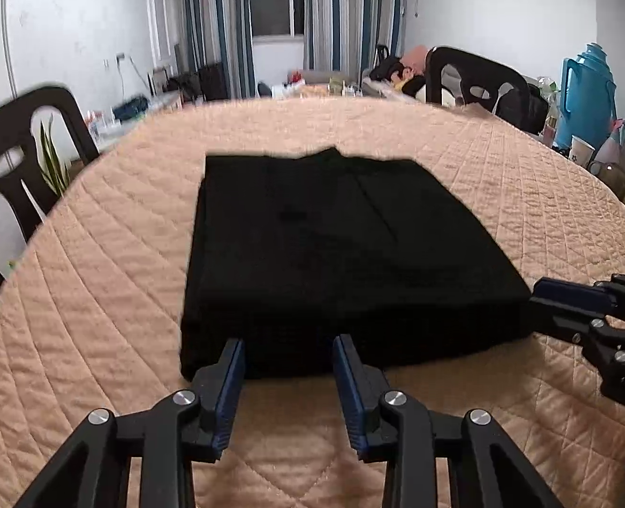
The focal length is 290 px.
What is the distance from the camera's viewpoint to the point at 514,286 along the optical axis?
0.450 feet

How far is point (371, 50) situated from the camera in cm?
349.5

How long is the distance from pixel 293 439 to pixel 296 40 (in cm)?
450.4

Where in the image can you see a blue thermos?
(589,90)

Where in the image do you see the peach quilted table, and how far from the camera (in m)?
(111, 271), 0.183 m

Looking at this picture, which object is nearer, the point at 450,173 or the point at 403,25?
the point at 450,173

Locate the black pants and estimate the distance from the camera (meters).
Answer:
(339, 262), 0.155 meters

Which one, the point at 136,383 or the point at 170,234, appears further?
the point at 170,234

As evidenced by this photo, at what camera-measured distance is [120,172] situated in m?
0.31

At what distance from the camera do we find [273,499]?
0.09 metres

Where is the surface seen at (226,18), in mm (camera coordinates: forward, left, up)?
(2944, 1089, 3271)

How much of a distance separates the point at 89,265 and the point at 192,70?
14.392 ft

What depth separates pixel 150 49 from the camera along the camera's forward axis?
2326 millimetres

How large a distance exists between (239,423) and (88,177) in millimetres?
381

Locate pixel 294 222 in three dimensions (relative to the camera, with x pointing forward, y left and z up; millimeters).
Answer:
(183, 11, 20)

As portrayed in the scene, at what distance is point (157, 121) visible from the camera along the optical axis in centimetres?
48.8

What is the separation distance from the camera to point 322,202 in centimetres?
19.9

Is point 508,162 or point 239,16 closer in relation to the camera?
point 508,162

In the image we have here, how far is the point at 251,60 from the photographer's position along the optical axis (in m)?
3.42

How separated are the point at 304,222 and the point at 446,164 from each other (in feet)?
0.84
